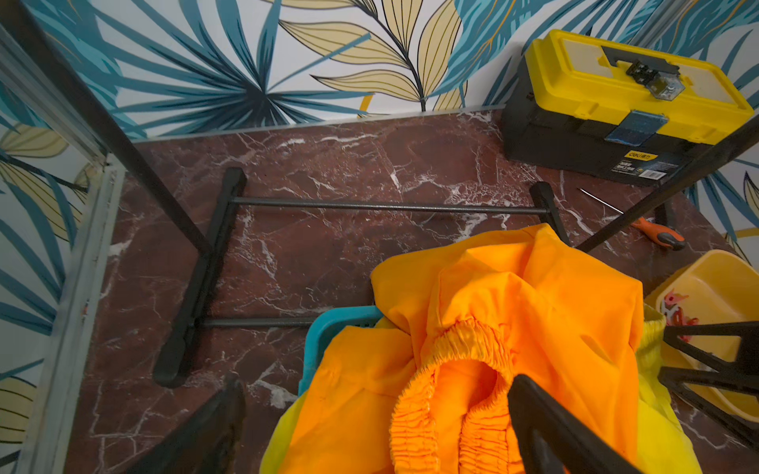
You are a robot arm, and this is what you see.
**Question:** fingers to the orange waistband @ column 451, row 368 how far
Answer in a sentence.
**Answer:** It's 15.6 centimetres.

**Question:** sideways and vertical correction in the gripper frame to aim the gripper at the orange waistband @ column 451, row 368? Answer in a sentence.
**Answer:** You'd move 6.2 centimetres right and 10.9 centimetres down.

